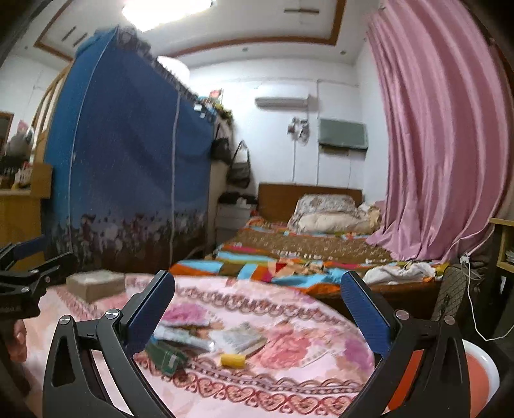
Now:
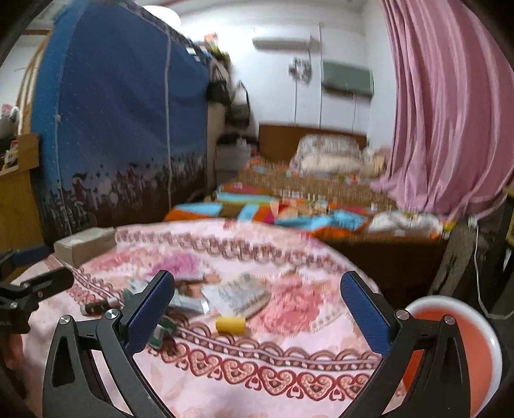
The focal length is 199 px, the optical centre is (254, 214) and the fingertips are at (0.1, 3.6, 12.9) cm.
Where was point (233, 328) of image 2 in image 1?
[235, 362]
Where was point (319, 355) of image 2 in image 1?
[306, 383]
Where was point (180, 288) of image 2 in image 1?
[190, 331]
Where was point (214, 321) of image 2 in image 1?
[219, 357]
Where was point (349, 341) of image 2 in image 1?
[332, 373]
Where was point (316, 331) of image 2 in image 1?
[305, 366]
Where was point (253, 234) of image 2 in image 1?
[252, 291]
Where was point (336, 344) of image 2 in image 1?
[321, 375]
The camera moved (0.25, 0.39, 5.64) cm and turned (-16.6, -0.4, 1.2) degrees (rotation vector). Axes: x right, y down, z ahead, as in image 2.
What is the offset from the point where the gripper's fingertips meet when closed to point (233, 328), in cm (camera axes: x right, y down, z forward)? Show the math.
Same point in image 1: (235, 362)
Lens distortion: too large to triangulate
Depth ≈ 16.7 cm
Right of the camera ≈ -2.0 cm
Down from the camera ≈ 10.9 cm
Offset = (right, down, depth) - fingertips = (-2.0, 10.9, 16.7) - (0.1, 3.6, 12.9) = (-2.1, 7.3, 3.8) cm
Is that point where the fingertips would close? no
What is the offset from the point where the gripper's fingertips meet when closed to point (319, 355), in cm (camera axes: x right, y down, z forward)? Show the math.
Same point in image 1: (306, 383)
Lens distortion: too large to triangulate
Depth ≈ 13.8 cm
Right of the camera ≈ 5.8 cm
Down from the camera ≈ 12.6 cm
Offset = (right, down, depth) - fingertips = (5.8, 12.6, 13.8) - (0.1, 3.6, 12.9) = (5.7, 9.0, 0.9) cm
Is that point where the fingertips would close? no
